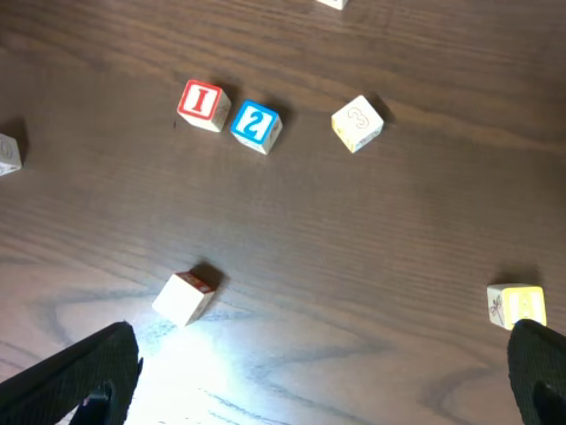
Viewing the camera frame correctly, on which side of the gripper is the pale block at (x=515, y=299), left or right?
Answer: right
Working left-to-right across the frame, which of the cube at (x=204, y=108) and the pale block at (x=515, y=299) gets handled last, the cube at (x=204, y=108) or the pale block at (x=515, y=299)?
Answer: the pale block
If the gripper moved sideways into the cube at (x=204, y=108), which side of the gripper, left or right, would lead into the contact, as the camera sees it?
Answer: left
